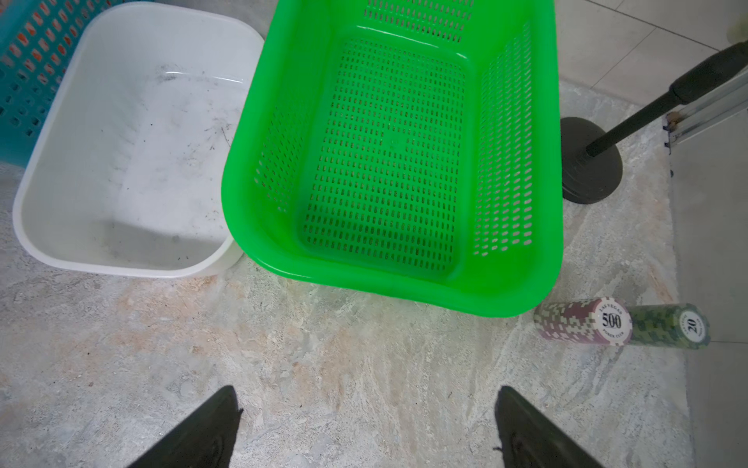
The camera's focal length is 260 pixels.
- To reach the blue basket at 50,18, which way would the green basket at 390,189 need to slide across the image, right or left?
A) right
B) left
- B
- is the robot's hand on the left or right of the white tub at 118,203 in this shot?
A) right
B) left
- A
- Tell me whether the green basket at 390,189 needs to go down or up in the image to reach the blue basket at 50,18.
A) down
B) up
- B
